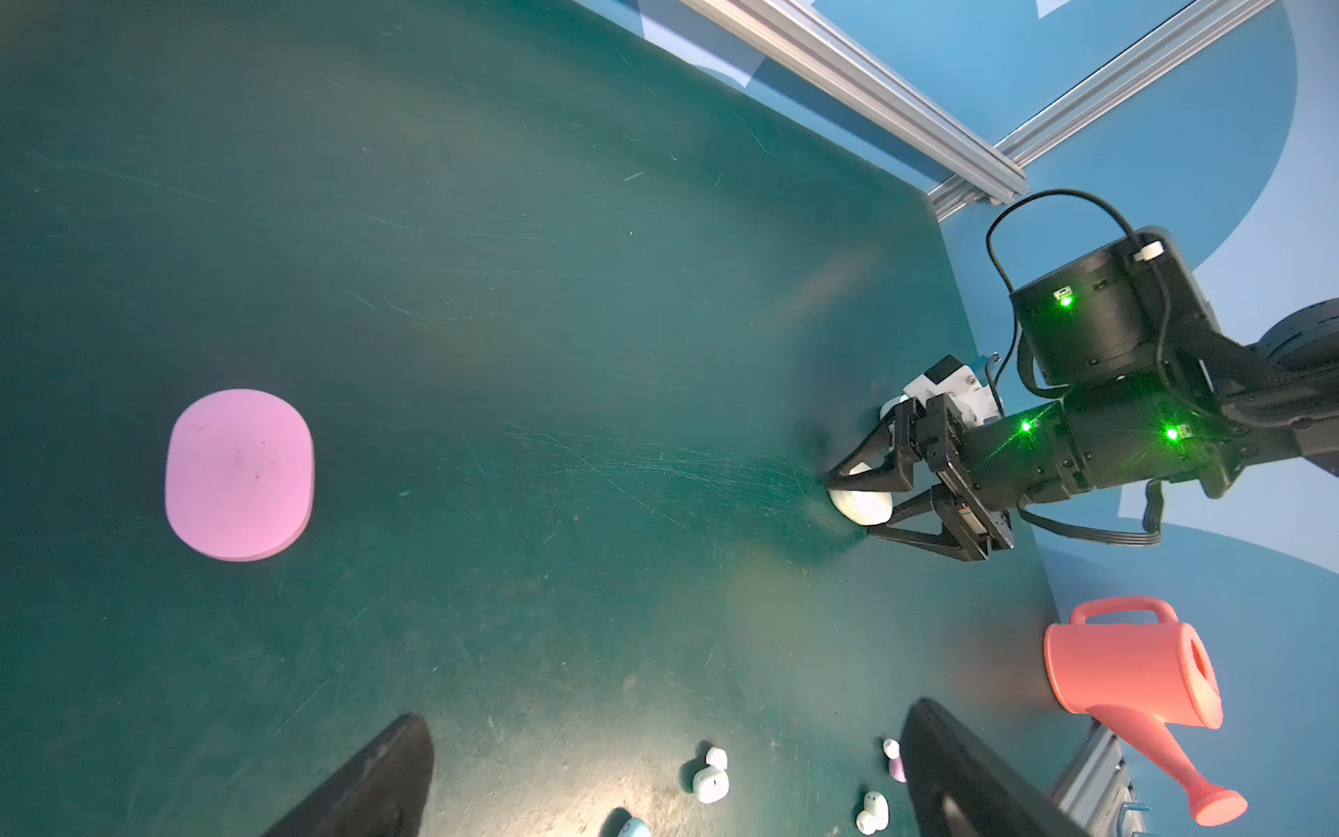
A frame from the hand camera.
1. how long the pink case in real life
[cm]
It's about 5.9 cm long.
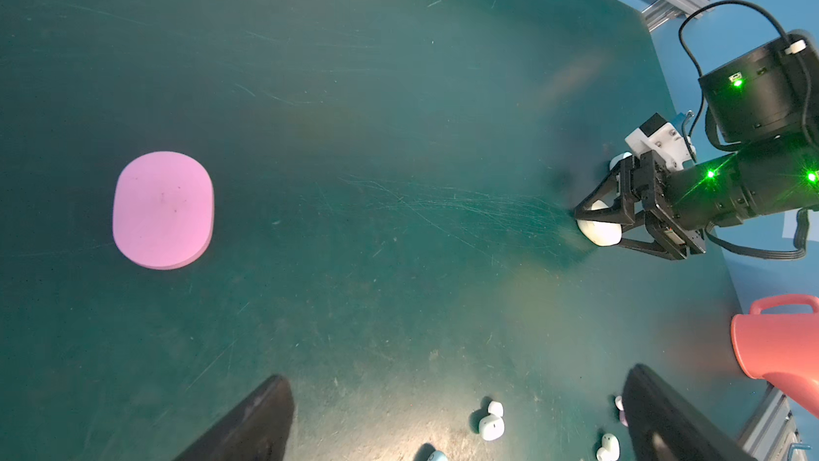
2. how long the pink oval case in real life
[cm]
It's about 5.9 cm long.
